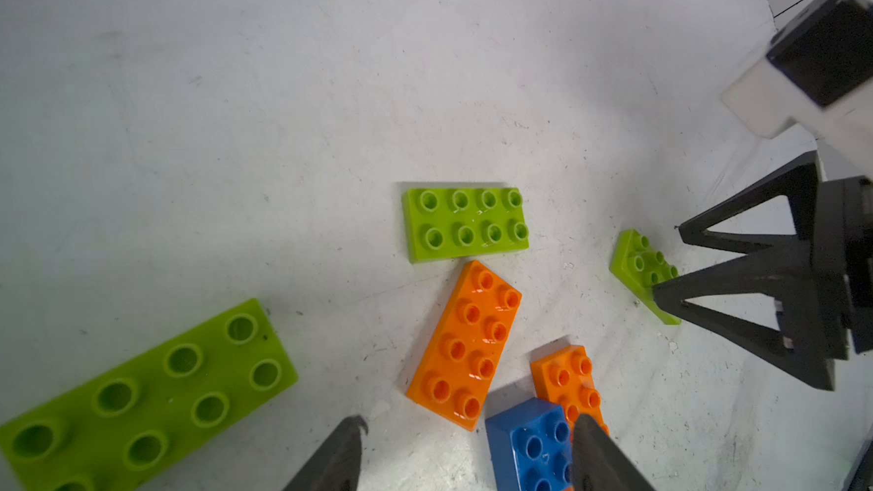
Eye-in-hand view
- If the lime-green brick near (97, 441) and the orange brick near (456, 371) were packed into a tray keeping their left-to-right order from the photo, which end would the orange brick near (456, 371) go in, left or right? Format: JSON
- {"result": "right"}
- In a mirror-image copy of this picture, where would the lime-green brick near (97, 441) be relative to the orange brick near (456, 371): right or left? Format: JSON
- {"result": "right"}
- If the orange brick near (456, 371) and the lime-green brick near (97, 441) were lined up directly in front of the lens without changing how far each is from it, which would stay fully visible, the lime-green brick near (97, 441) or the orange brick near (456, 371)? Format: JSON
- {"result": "the lime-green brick"}
